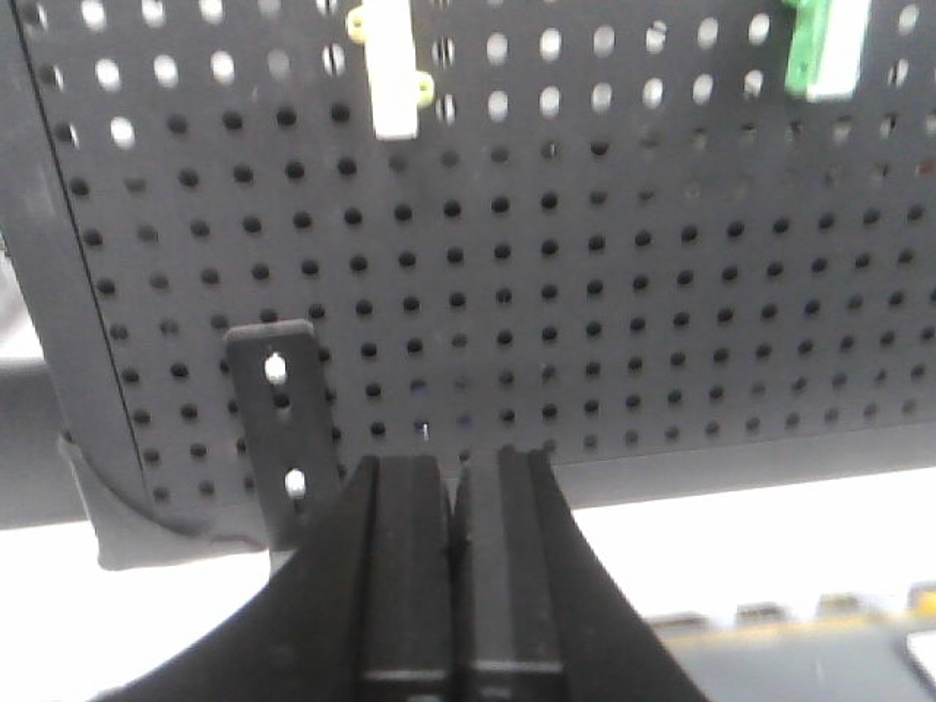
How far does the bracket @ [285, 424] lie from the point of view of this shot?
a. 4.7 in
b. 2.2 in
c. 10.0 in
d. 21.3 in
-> c
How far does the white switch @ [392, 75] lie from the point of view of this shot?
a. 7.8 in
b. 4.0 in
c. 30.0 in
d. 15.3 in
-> a
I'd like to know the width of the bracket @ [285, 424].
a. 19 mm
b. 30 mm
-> b
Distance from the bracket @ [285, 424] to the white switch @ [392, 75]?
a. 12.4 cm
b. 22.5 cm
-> a
